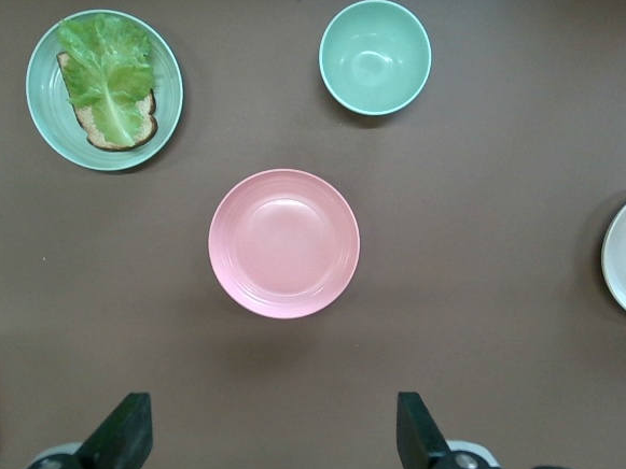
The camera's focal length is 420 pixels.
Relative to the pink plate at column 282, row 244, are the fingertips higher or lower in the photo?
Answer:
In the photo, the fingertips appear lower than the pink plate at column 282, row 244.
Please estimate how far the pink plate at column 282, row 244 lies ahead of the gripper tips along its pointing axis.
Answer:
16 inches along the approach axis.
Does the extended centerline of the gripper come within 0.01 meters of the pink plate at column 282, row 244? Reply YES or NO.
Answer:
NO
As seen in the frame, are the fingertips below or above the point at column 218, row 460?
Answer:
In the frame, the fingertips are above the point at column 218, row 460.
